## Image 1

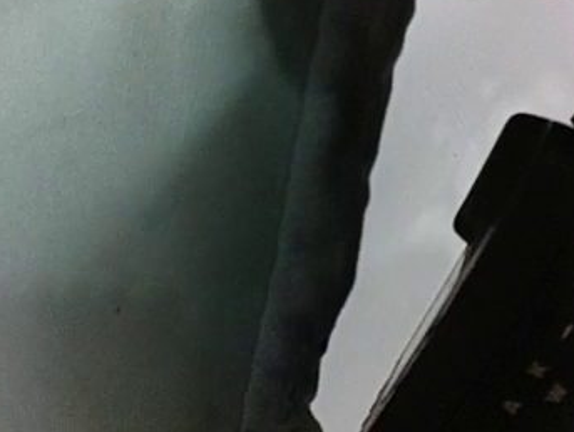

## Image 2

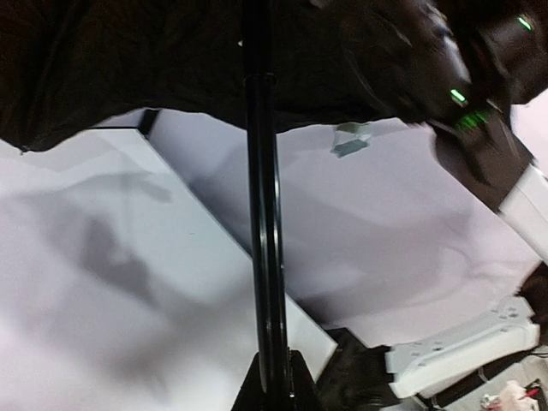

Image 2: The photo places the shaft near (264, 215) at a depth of 0.067 metres.
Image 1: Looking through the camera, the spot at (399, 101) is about 0.284 metres away.
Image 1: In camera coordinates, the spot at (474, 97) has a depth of 0.309 metres.
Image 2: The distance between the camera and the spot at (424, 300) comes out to 0.499 metres.
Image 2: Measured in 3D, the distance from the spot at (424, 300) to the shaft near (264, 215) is 0.561 metres.
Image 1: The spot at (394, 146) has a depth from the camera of 0.291 metres.
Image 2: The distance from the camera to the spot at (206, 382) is 0.335 metres.
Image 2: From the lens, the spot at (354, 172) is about 0.517 metres away.
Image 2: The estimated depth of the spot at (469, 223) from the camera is 0.437 metres.
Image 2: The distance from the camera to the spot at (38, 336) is 0.246 metres.
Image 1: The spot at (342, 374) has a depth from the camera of 0.324 metres.
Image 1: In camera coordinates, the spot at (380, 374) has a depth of 0.339 metres.
